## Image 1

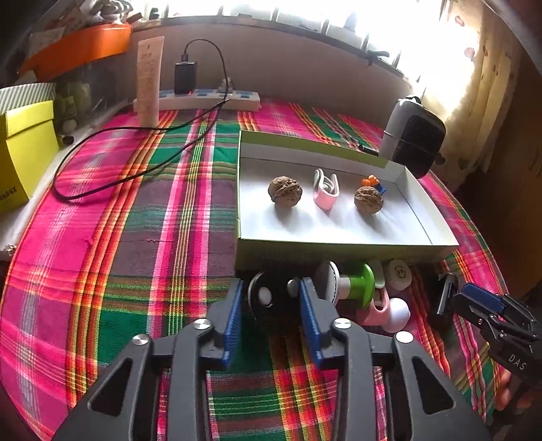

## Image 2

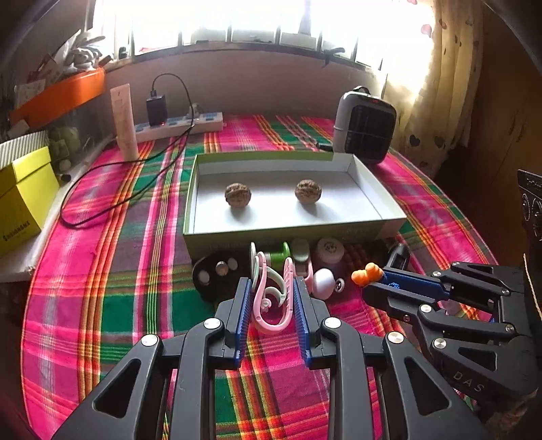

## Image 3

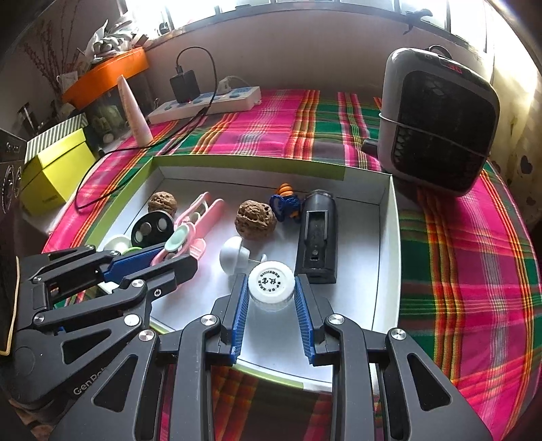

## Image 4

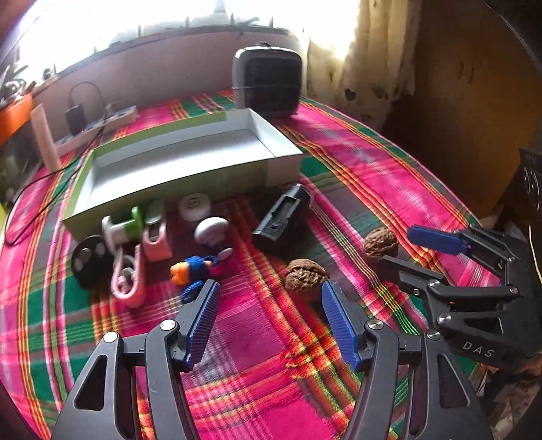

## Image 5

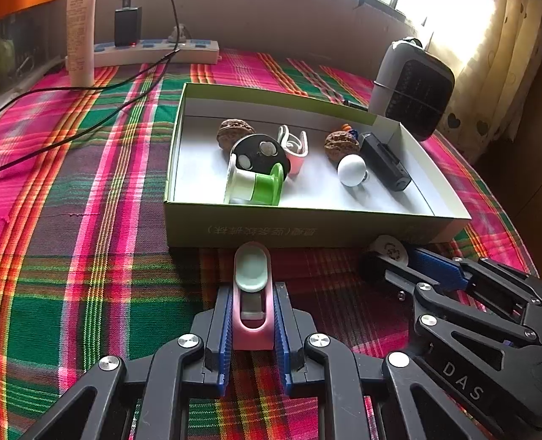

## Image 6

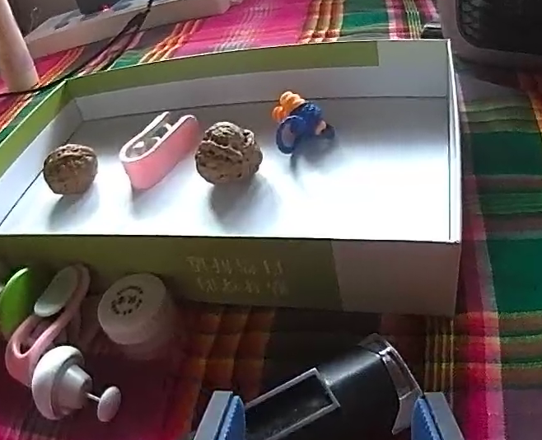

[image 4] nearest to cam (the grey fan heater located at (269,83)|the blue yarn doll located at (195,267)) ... blue yarn doll
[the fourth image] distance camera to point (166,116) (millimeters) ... 350
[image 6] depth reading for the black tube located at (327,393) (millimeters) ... 124
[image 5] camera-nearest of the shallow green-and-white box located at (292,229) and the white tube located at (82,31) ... shallow green-and-white box
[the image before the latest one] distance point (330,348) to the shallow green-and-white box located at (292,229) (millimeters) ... 74
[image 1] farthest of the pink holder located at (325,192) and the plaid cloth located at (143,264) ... pink holder
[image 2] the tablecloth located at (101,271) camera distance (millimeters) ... 162
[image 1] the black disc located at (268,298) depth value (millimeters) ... 111
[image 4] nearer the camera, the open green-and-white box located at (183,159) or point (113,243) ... point (113,243)
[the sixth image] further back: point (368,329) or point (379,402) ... point (368,329)
